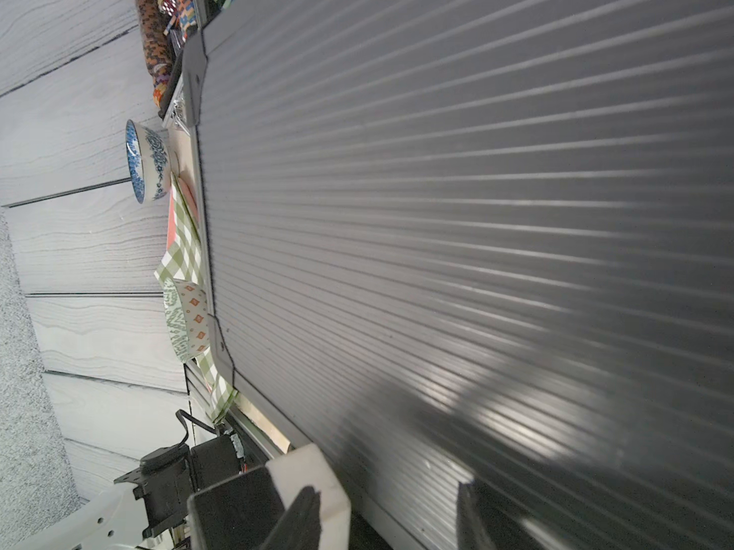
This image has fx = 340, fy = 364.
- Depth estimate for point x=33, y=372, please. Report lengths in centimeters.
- It's 84.6 centimeters away.
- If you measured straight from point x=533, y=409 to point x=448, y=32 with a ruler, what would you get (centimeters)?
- They're about 8.0 centimeters apart.
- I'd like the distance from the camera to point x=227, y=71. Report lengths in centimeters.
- Point x=227, y=71 sits about 16.1 centimeters away.
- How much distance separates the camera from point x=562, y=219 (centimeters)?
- Roughly 6.0 centimeters.
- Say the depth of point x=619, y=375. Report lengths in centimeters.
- It's 6.0 centimeters away.
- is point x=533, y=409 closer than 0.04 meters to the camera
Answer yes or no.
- No.
